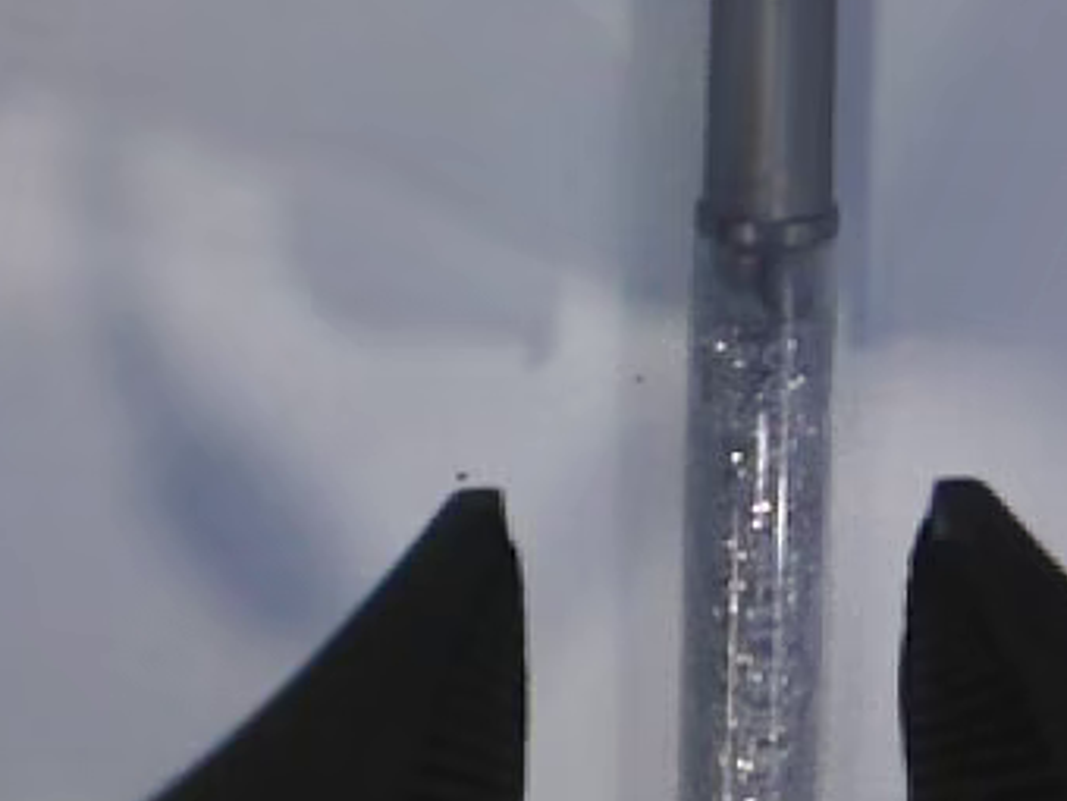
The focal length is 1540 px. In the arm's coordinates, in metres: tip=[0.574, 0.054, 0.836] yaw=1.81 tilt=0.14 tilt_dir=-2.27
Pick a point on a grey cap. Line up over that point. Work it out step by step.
Grey cap: at (773, 70)
Going straight down, the gripper lands at: (722, 373)
Offset right in the image ≈ 0.005 m
Offset up in the image ≈ 0.029 m
Image right, in the arm's axes = (cos(yaw), sin(yaw)) = (cos(1.81), sin(1.81)) = (-0.237, 0.972)
Image up, in the arm's axes = (-sin(yaw), cos(yaw)) = (-0.972, -0.237)
Move = offset right · image right + offset up · image up = 0.005 · (-0.237, 0.972) + 0.029 · (-0.972, -0.237) = (-0.029, -0.002) m
Goal = tip + move = (0.574, 0.054) + (-0.029, -0.002) = (0.545, 0.052) m
Length of the move = √((-0.029)² + (-0.002)²) = 0.029 m
Lined up before the move (within 0.02 m)? 0.029 ≥ 0.02, so no
